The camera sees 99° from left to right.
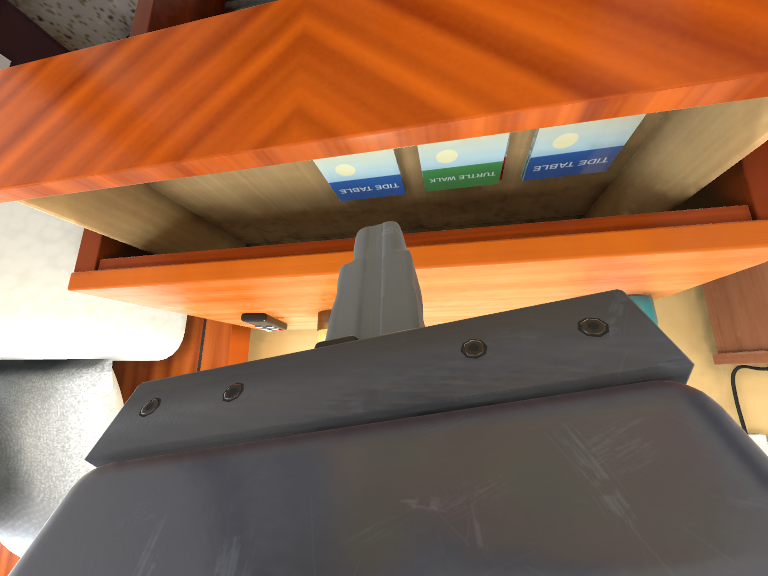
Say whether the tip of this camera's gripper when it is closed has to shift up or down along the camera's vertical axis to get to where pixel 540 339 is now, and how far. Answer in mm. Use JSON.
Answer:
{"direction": "down", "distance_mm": 30}

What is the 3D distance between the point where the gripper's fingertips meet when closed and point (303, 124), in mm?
122

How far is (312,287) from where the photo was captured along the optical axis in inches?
15.98

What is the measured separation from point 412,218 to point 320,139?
370mm

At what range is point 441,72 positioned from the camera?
0.677 ft

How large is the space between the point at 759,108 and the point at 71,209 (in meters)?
0.644

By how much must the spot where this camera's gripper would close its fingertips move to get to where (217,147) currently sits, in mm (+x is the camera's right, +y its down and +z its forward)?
(-117, -78, 76)

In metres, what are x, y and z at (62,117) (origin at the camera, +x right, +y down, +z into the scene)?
(-0.270, -0.143, 0.275)

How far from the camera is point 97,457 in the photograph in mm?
65

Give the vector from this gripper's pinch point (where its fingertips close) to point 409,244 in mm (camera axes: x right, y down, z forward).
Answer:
(27, -24, 190)

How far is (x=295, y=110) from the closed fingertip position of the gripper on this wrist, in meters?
0.136

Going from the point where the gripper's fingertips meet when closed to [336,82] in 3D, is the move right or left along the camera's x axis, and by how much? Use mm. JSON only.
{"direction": "left", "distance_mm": 32}

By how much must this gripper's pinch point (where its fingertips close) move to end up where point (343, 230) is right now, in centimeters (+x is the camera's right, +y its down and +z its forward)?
(-7.6, -8.8, 46.7)

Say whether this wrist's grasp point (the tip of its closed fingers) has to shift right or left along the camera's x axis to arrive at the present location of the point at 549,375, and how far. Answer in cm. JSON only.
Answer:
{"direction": "right", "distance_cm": 2.7}

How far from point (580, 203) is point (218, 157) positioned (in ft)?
1.701

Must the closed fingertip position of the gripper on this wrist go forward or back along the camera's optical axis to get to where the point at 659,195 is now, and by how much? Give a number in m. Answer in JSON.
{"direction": "forward", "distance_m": 0.204}

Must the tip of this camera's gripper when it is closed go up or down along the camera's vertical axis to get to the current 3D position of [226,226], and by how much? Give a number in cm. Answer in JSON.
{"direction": "up", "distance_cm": 9.2}

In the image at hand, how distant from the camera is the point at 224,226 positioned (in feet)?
1.983

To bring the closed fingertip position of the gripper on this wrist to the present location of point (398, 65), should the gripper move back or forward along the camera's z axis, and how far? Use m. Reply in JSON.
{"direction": "forward", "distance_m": 0.060}

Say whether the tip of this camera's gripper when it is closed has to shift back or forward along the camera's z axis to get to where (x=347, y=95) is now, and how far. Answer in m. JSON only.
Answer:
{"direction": "forward", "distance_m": 0.063}
